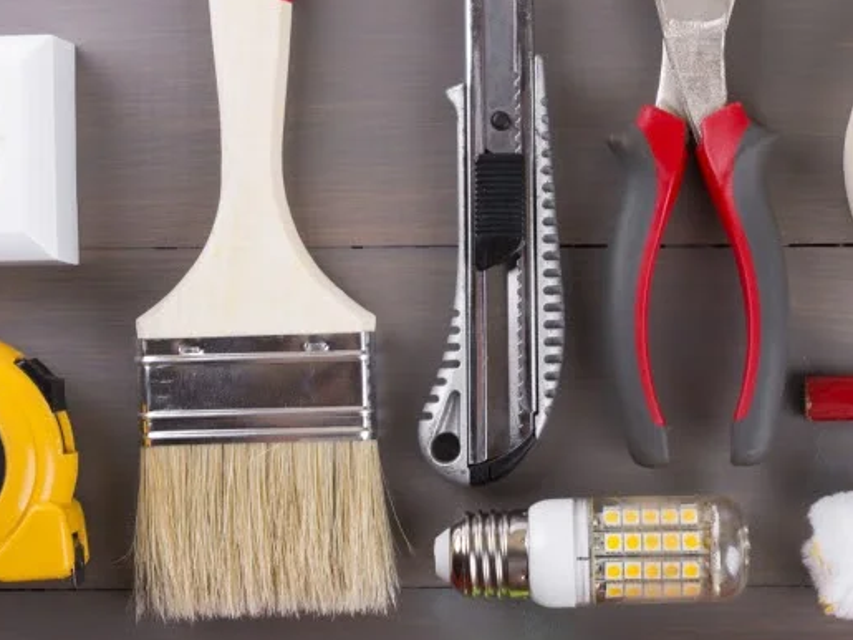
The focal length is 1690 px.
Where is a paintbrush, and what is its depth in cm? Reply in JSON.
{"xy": [260, 345], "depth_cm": 50.3}
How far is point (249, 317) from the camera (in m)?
0.503
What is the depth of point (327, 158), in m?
0.528
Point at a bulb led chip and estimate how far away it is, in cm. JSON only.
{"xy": [600, 552], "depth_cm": 48.6}
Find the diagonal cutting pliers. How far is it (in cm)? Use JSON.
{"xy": [724, 168], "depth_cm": 48.9}
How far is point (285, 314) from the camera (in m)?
0.503
